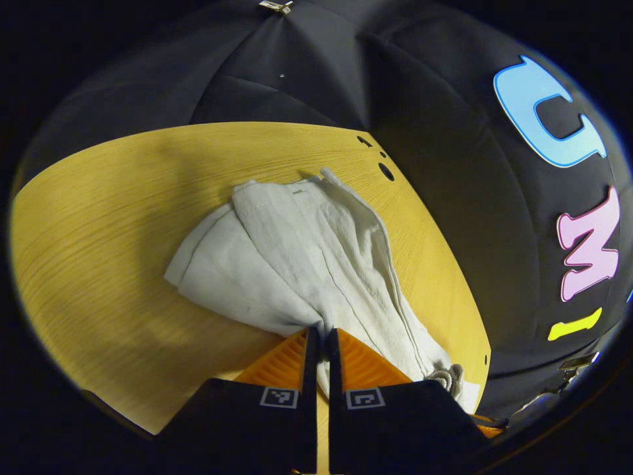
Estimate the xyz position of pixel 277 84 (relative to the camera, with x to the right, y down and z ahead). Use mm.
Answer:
(-99, -414, 372)

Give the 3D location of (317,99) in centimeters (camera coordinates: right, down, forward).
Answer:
(-0.2, -40.3, 43.7)

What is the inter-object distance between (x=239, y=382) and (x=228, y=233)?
0.10 meters

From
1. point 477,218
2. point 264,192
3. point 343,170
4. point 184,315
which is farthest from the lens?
point 477,218

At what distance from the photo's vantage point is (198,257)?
112 millimetres

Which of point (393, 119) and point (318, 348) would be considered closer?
point (318, 348)

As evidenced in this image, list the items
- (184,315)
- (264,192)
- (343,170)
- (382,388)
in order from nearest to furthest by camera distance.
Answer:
1. (382,388)
2. (184,315)
3. (264,192)
4. (343,170)

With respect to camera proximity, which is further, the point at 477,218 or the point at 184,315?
the point at 477,218

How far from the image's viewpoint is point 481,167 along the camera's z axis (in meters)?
0.37

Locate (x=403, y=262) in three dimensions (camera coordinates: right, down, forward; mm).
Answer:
(131, 42, 295)

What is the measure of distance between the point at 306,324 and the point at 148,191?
0.508ft

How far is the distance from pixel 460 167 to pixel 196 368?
2.034ft

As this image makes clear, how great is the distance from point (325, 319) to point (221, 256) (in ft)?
0.27

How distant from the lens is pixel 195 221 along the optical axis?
13.4 cm

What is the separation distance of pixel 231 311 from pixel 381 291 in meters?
0.14

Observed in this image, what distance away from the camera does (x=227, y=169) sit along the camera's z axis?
171 mm

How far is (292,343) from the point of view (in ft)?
0.35

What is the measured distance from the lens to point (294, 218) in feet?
0.55

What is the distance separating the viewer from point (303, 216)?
18.1 cm

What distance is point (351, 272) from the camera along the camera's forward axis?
0.18m

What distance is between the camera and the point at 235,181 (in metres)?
0.17

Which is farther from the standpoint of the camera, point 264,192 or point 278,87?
point 278,87

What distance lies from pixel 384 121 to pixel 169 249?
0.61 metres
